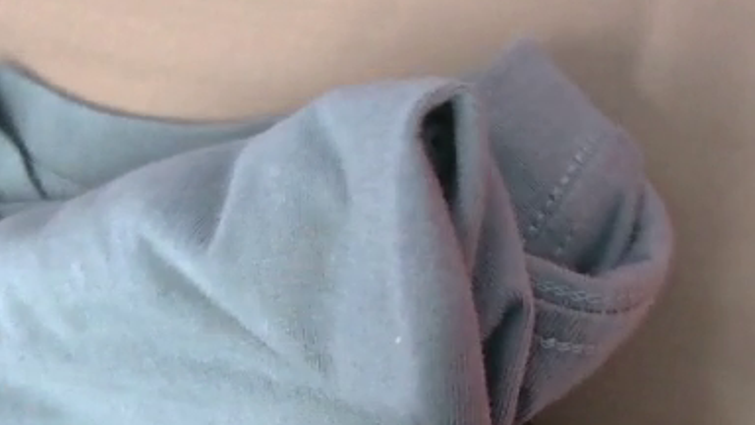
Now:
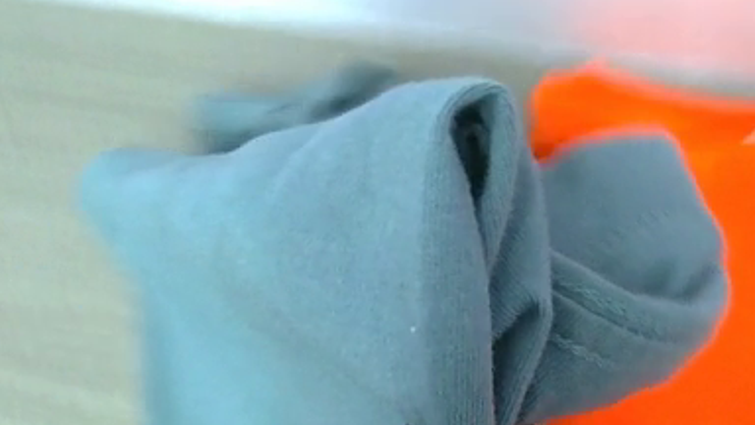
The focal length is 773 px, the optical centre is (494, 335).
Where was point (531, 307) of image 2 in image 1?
moved
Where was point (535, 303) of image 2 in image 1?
moved
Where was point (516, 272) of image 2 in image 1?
moved
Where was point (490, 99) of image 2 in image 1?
moved
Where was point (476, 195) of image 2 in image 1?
moved
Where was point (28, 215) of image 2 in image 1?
out of view
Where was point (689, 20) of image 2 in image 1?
out of view
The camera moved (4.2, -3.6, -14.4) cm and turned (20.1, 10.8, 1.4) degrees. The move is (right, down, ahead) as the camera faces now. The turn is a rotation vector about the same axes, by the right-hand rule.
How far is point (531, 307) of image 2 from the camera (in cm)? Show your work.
Same point in image 1: it moved, so can't triangulate
Depth: about 13.5 cm
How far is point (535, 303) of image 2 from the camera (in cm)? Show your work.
Same point in image 1: it moved, so can't triangulate
Depth: about 13.4 cm
